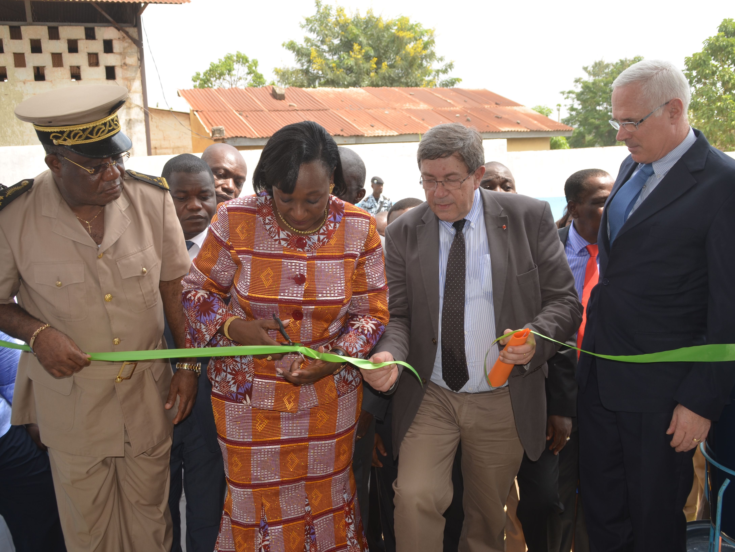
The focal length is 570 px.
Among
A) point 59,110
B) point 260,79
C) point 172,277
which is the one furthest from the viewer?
point 260,79

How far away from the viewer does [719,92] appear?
83.6ft

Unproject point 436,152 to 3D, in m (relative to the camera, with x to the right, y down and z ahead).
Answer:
(0.34, -0.60, 2.80)

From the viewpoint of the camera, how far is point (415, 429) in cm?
297

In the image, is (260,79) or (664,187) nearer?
(664,187)

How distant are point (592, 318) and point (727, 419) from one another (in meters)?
0.72

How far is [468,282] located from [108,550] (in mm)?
2166

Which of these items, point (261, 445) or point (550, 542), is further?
point (550, 542)

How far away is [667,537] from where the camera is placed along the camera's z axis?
2.64 meters

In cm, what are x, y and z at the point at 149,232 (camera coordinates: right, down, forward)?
(-105, -21, 277)

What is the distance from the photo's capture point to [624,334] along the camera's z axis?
268 cm

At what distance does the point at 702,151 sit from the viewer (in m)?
2.52

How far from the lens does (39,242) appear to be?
252 centimetres

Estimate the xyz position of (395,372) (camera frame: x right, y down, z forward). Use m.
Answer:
(0.13, 0.46, 2.73)

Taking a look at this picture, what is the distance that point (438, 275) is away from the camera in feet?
9.69

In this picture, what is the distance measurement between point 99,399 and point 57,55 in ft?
64.2

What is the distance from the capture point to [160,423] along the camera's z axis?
9.19 feet

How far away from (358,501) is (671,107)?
2.53 m

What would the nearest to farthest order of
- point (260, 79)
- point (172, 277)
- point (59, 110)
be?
point (59, 110), point (172, 277), point (260, 79)

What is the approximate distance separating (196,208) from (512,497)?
2917 mm

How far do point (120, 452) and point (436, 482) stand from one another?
1508 mm

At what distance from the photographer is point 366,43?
120 feet
